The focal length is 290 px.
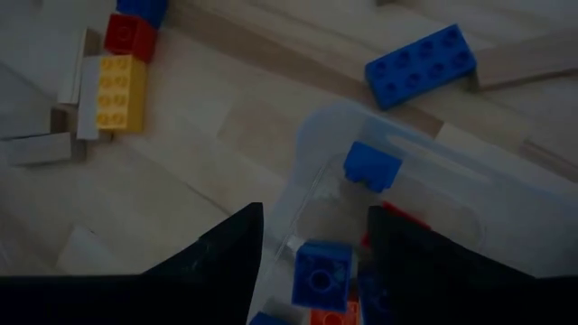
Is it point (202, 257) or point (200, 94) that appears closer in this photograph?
point (202, 257)

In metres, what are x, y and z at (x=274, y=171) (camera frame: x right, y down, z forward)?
(-0.014, 0.006, 0.233)

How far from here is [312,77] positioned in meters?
0.23

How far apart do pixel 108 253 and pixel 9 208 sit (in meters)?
0.13

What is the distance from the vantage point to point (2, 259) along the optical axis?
28.9cm

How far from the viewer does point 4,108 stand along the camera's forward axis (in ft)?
0.99

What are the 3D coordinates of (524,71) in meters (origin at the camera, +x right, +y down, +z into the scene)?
(0.149, -0.059, 0.186)

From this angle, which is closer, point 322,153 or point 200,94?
point 322,153

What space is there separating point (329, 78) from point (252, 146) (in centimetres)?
8.1

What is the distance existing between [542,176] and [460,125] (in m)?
0.06

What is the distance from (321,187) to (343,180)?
0.059 feet

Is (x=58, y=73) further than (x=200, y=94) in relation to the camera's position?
Yes

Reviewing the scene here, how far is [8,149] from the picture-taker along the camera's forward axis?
27.8 cm

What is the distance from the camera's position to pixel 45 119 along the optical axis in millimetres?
269

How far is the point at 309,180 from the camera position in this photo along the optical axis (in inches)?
8.90

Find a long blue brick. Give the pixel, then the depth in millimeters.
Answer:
(420,63), 194 millimeters

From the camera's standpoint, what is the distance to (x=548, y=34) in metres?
0.20

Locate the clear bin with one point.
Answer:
(424, 181)

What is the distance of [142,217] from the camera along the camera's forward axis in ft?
0.84
